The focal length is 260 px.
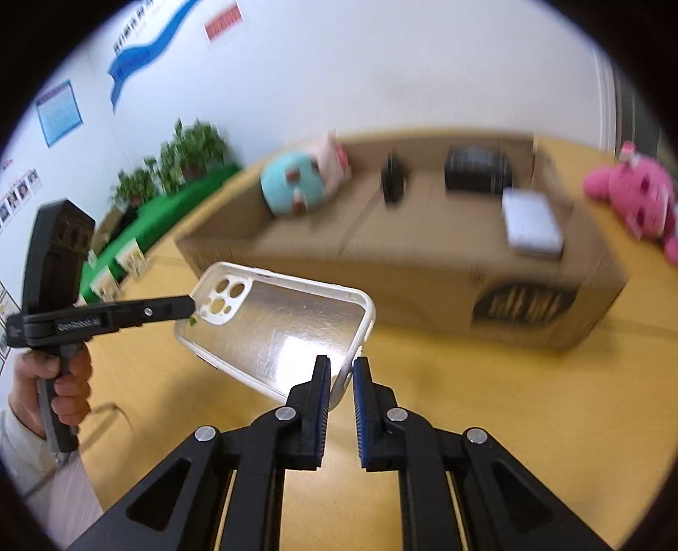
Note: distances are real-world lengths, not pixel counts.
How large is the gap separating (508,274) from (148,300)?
0.795 ft

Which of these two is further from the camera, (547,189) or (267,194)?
(267,194)

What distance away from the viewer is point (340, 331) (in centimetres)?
14.8

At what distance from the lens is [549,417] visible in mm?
128

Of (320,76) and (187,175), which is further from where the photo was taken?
(187,175)

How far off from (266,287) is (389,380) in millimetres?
116

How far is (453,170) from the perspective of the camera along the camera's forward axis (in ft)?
1.002

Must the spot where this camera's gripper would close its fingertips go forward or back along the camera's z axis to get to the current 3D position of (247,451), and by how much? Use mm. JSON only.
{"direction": "back", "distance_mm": 71}

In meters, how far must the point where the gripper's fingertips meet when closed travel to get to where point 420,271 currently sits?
0.067

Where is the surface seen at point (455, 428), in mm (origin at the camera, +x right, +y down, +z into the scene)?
(78, 92, 150)

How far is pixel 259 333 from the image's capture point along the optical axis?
6.52 inches

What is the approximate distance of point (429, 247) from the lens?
277mm

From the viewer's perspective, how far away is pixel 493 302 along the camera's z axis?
0.139m

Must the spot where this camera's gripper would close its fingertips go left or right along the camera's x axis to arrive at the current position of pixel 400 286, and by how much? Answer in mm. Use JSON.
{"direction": "right", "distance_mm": 36}

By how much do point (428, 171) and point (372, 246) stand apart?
226 mm

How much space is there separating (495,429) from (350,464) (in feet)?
0.341

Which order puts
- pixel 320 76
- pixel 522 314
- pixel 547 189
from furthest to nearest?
pixel 320 76 → pixel 547 189 → pixel 522 314

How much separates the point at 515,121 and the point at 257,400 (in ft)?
3.272

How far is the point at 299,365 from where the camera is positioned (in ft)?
0.476

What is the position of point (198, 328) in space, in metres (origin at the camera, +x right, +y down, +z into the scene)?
(-0.114, 0.028, 0.186)

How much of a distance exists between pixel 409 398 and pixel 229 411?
6.25 inches

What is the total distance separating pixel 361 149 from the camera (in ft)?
1.429

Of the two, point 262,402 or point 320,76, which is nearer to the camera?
point 262,402

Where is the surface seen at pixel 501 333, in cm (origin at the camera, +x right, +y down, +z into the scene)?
(11.4, 2.8, 15.9)

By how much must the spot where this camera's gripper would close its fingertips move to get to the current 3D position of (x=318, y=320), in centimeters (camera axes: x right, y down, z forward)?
(-1.4, -2.1, 2.7)

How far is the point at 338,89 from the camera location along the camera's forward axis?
29.38 inches

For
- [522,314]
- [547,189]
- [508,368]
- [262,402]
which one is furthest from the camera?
[547,189]
